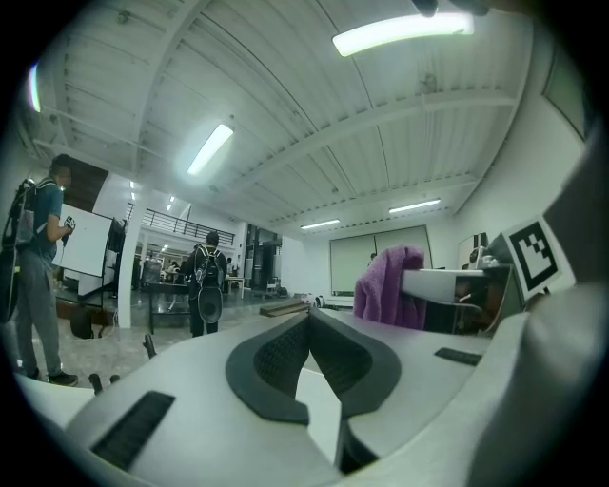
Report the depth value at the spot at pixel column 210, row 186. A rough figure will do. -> 209 cm.
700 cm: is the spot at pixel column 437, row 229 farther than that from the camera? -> No.
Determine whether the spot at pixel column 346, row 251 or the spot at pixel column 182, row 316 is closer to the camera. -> The spot at pixel column 182, row 316.
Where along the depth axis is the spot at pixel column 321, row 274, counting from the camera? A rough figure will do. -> 509 cm.
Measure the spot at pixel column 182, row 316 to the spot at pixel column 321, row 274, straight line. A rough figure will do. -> 421 cm.
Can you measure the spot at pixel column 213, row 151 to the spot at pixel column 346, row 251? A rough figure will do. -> 461 cm.
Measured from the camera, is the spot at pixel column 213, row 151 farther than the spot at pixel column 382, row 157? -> No.
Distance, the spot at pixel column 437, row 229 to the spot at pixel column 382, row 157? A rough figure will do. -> 368 cm.
